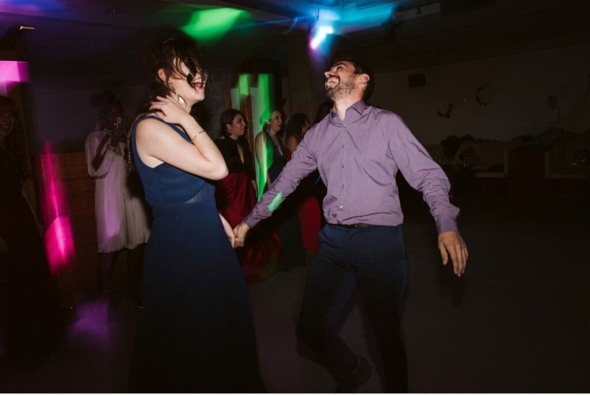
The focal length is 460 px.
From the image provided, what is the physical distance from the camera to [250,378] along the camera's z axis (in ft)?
5.37

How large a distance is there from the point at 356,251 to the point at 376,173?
330 millimetres

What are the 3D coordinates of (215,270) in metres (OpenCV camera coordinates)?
(-0.27, 0.25, 1.58)

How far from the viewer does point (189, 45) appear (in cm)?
158

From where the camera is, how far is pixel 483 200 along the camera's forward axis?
25.1 ft

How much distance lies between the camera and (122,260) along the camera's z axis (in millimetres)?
3943

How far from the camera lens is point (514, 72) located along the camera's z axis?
1053cm

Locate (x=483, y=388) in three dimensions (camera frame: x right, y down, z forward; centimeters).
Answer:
(89, 91, 219)

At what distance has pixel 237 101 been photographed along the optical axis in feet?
22.8

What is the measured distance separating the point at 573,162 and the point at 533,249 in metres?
3.64

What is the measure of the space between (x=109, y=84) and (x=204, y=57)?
407 inches

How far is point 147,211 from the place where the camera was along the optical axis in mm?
3555

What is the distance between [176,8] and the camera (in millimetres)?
5355

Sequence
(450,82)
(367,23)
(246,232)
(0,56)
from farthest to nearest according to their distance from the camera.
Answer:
1. (450,82)
2. (367,23)
3. (0,56)
4. (246,232)

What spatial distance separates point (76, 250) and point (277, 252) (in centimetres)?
169

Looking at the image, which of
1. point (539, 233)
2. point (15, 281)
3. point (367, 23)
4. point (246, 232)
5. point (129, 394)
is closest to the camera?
point (129, 394)

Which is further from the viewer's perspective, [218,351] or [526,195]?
[526,195]

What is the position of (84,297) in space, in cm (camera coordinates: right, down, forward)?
(-170, 80, 371)

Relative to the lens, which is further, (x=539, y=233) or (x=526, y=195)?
(x=526, y=195)

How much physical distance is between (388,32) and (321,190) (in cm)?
310

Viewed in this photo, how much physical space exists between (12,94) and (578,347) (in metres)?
3.99

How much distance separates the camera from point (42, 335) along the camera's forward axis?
2.76 metres

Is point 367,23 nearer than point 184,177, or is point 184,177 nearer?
point 184,177
